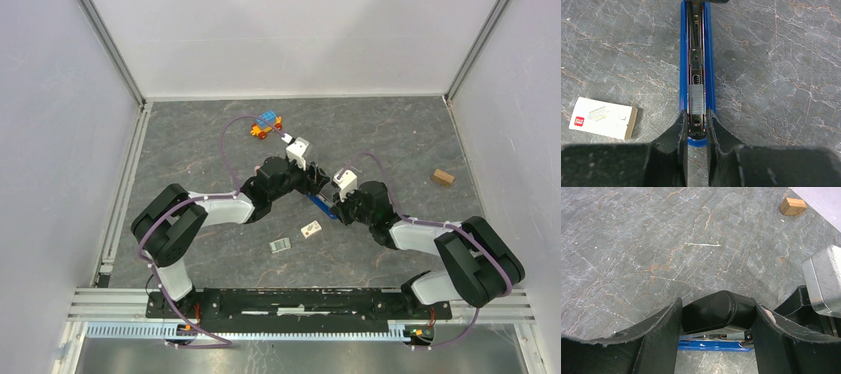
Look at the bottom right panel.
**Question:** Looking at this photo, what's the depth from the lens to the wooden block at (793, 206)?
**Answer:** Around 41.3 centimeters

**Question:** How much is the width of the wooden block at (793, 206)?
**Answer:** Around 4.1 centimeters

